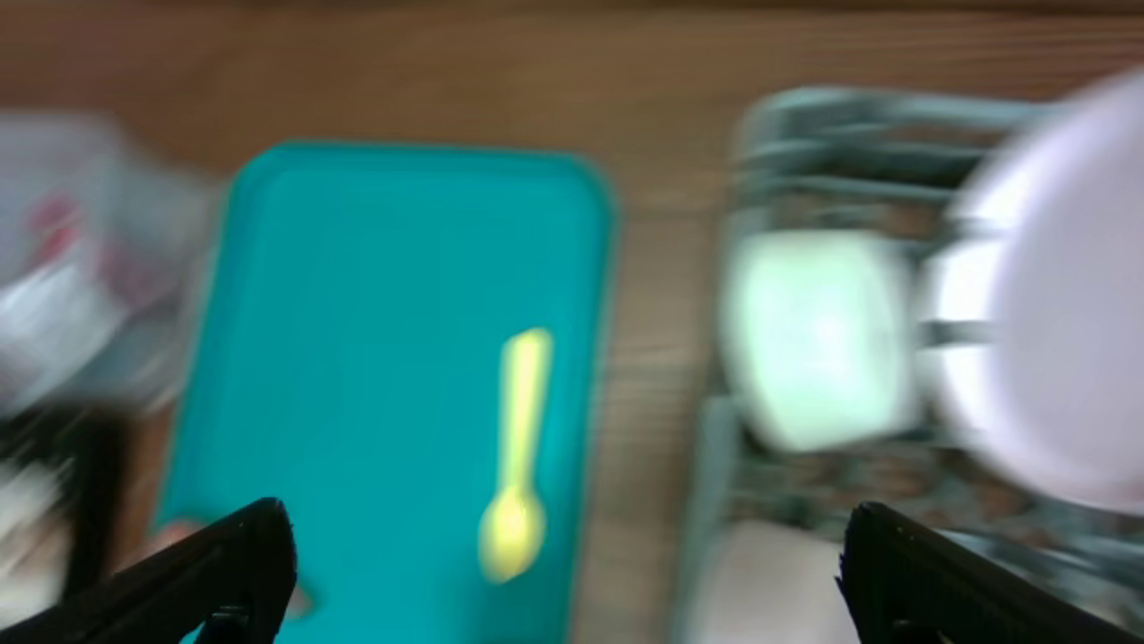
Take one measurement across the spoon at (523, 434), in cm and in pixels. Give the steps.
Physical span ≈ 16.6 cm
Edge pixels: (506, 580), (537, 328)
Apparent span = √((537 - 506)² + (580 - 328)²) = 254 px
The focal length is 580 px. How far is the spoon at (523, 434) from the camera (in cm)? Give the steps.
Depth = focal length · physical span / apparent span = 580 · 16.6 / 254 = 37.9 cm
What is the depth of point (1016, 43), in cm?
38.1
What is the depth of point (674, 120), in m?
0.415
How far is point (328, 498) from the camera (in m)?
0.412
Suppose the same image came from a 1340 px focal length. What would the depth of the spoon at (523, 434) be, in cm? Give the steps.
Depth = focal length · physical span / apparent span = 1340 · 16.6 / 254 = 87.6 cm
